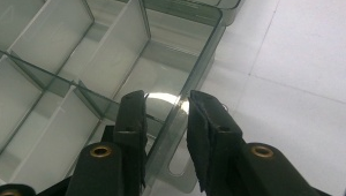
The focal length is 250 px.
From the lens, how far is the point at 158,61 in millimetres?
167

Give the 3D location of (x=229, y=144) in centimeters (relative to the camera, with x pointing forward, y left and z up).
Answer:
(7.5, -1.6, -1.4)

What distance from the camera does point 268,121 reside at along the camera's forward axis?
14.5 cm

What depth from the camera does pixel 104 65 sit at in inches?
5.23

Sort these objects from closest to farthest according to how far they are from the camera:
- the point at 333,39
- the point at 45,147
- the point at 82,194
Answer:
the point at 82,194 < the point at 45,147 < the point at 333,39

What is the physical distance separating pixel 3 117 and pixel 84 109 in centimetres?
5.4

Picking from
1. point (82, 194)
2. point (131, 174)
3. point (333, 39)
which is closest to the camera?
point (82, 194)

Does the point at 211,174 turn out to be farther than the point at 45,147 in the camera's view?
No

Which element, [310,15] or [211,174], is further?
[310,15]

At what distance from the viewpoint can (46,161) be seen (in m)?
0.113

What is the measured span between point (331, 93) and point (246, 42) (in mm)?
57

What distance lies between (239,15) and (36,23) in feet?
0.430

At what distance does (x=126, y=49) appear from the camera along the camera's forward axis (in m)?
0.149

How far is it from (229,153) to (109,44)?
0.283 ft

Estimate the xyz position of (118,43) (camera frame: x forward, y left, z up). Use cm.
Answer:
(13.8, 3.1, 3.0)

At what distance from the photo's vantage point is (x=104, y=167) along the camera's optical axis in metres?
0.063

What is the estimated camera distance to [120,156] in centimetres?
6.8

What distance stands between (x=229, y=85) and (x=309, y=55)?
5.2 cm

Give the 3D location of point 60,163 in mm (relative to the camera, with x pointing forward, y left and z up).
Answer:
(126, 59, -34)

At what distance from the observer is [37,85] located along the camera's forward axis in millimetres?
154

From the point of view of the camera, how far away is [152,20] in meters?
0.181

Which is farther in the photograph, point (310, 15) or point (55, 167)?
point (310, 15)

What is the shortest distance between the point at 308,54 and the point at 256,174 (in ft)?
0.408
